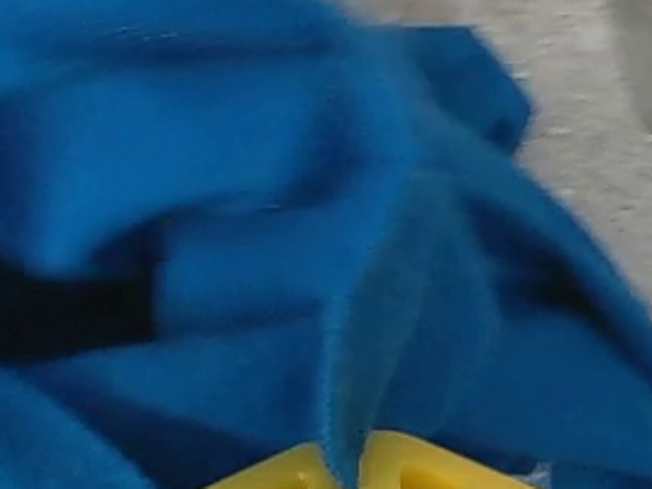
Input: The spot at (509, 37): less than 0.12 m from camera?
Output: No.
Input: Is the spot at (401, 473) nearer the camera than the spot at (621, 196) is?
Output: Yes.
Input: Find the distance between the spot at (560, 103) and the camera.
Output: 0.301 m or so.
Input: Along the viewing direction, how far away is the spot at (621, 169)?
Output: 0.293 m from the camera.
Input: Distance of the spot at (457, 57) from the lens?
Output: Somewhere near 0.291 m.
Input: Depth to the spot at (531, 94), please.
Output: Around 0.304 m.
